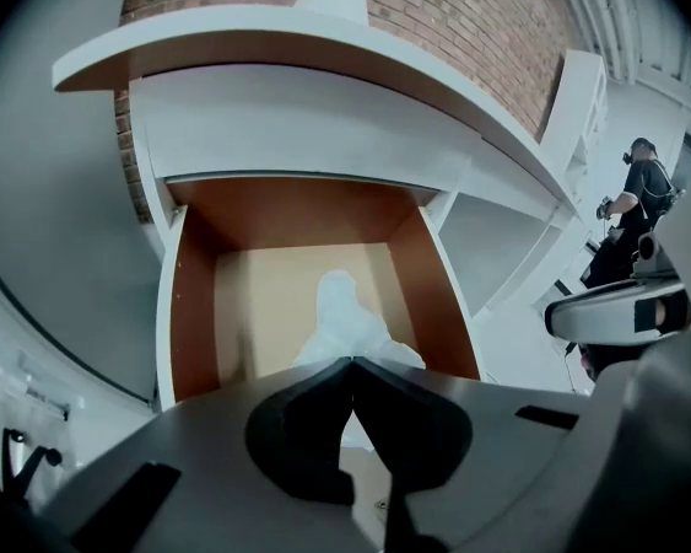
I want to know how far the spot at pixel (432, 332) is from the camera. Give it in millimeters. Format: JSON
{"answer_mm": 231}

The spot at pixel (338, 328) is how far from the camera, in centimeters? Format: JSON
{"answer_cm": 11.2}

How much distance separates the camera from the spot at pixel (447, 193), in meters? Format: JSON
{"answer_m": 0.203}

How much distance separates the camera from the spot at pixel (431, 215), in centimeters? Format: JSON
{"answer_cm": 23.3}

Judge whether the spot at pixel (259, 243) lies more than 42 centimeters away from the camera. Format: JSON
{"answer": false}

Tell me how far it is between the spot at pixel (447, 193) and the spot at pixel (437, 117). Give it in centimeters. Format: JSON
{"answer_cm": 9.9}

